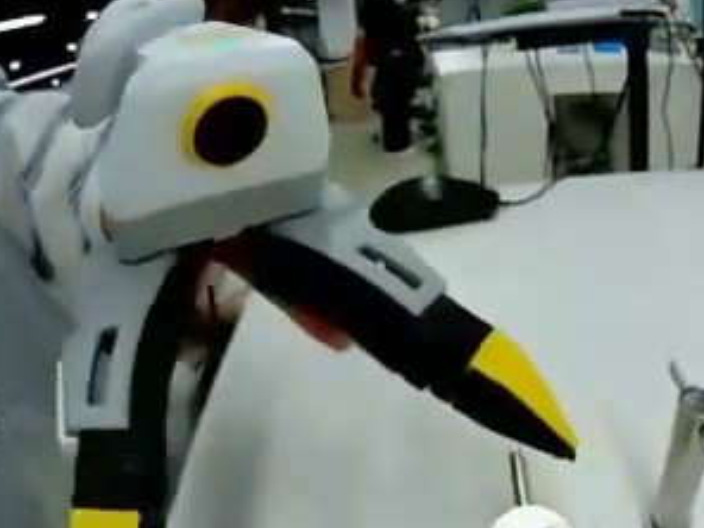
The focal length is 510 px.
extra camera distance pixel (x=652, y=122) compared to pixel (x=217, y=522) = 148 cm.
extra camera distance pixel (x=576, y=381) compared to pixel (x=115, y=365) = 8 cm.
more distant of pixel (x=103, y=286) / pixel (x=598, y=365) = Pixel (x=598, y=365).
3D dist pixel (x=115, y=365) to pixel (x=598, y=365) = 21 cm.
